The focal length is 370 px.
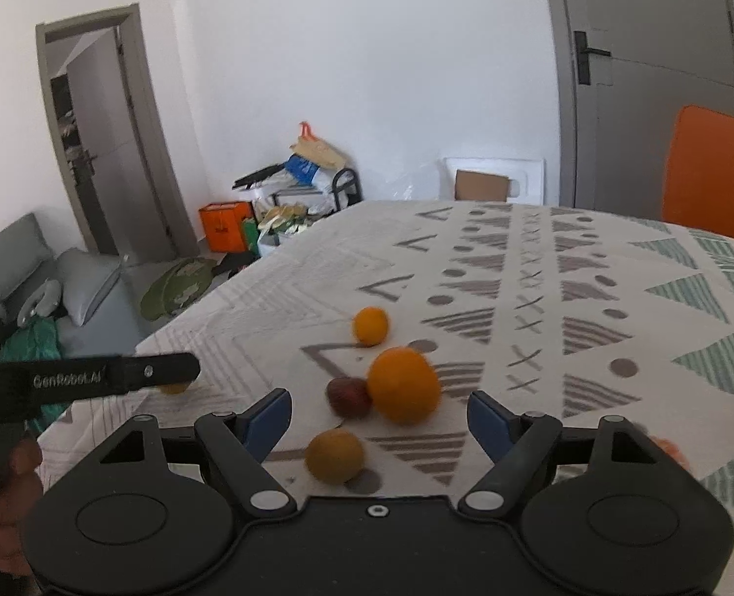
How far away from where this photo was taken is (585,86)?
110.4 cm

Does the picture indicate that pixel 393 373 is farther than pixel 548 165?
No

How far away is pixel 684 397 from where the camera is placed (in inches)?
5.63

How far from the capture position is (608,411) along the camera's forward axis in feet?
0.510

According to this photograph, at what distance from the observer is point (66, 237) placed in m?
1.847

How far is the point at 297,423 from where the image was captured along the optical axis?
0.191m

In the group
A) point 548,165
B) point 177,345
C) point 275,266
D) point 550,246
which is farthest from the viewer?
point 548,165

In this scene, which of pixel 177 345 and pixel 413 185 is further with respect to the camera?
pixel 413 185

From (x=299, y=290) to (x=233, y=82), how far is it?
2156 millimetres

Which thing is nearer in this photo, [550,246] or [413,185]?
[550,246]

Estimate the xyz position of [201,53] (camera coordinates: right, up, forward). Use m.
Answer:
(-1.079, 1.590, 1.803)

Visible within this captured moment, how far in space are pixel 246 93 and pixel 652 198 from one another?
7.226ft

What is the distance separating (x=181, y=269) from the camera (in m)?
2.381

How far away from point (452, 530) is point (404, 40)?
1791 millimetres

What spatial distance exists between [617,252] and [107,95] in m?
2.994

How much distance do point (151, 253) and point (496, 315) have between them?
301.5 centimetres

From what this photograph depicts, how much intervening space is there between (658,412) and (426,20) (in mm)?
1708

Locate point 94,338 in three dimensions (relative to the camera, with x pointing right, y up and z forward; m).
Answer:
(-1.137, -0.159, 1.213)

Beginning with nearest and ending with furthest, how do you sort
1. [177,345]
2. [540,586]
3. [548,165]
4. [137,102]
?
[540,586]
[177,345]
[548,165]
[137,102]

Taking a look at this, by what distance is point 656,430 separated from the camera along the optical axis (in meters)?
0.135

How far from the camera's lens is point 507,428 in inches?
3.74

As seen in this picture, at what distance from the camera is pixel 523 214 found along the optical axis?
0.384m

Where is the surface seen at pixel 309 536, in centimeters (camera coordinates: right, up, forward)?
(-0.9, -3.7, 4.7)
